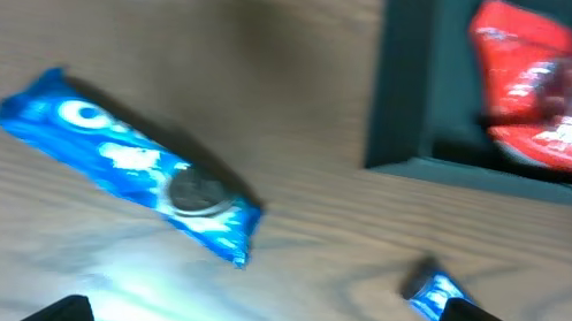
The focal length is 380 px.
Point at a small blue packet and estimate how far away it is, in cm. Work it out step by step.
Pixel: (46, 115)
Endpoints: (21, 92), (253, 231)
Span in the image = √((253 - 21)² + (231 - 92)²) = 270 px
Physical span ≈ 17.2 cm
Depth = focal length · physical span / span in the image = 380 · 17.2 / 270 = 24.2 cm
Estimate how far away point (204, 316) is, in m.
0.283
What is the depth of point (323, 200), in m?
0.305
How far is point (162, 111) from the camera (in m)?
0.282
